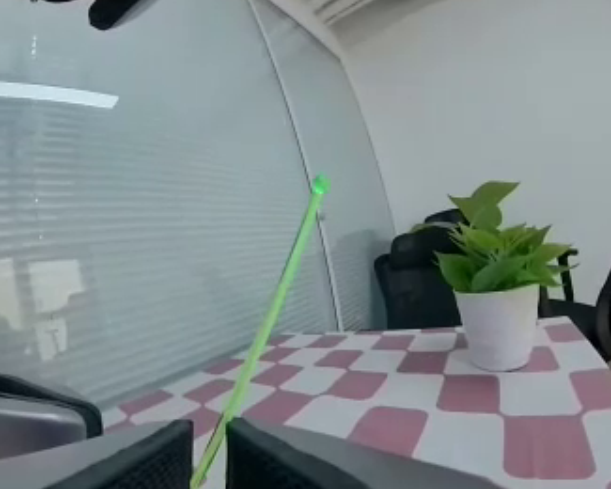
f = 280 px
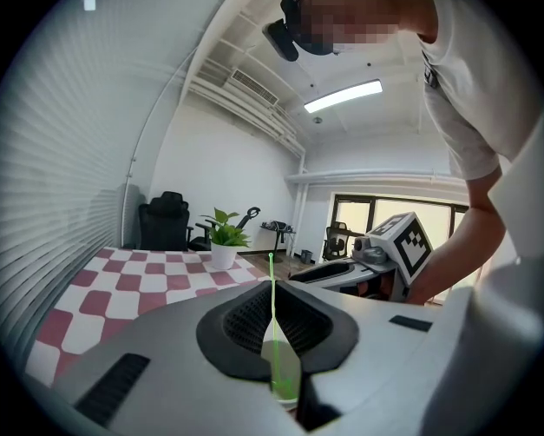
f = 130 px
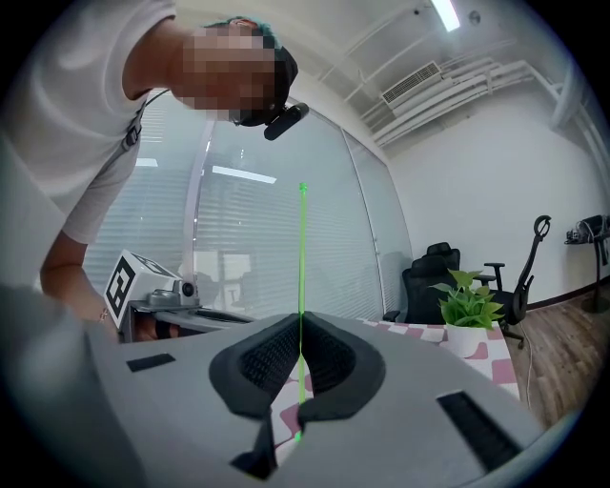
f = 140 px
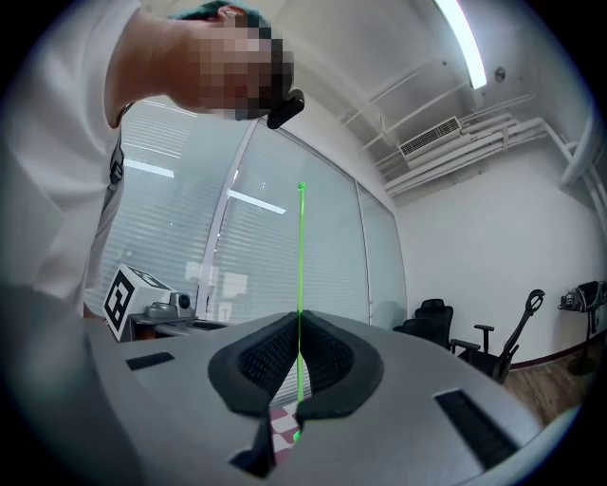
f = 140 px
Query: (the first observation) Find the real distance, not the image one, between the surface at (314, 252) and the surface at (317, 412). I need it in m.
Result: 0.79 m
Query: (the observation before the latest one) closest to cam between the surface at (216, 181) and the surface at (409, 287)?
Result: The surface at (216, 181)
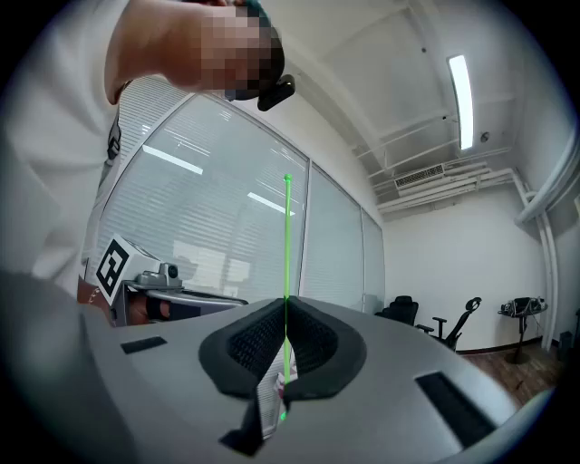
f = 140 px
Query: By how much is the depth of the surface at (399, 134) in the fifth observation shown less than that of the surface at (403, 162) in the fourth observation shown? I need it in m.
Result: 0.33 m
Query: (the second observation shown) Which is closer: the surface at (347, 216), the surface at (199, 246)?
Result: The surface at (199, 246)
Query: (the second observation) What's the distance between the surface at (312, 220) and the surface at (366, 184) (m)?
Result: 1.62 m
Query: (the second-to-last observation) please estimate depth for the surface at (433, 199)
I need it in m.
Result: 1.83 m
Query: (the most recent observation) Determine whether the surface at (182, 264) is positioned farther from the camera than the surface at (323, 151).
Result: Nope
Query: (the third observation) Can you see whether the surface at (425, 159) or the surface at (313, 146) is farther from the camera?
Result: The surface at (425, 159)
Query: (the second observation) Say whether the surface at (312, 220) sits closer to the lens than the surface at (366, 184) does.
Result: Nope
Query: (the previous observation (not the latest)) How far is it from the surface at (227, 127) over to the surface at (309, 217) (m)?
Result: 0.77 m
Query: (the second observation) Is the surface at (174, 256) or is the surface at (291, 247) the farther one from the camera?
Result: The surface at (291, 247)
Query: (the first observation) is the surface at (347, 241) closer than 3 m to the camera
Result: Yep
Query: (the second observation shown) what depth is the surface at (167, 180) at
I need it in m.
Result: 1.73 m
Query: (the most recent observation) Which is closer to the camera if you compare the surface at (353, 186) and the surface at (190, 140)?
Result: The surface at (190, 140)
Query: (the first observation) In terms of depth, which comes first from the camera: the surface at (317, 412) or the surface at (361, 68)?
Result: The surface at (317, 412)
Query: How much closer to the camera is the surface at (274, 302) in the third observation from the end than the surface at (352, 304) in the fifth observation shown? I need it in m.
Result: 0.78 m
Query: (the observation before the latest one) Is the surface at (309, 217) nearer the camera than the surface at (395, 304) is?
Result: Yep
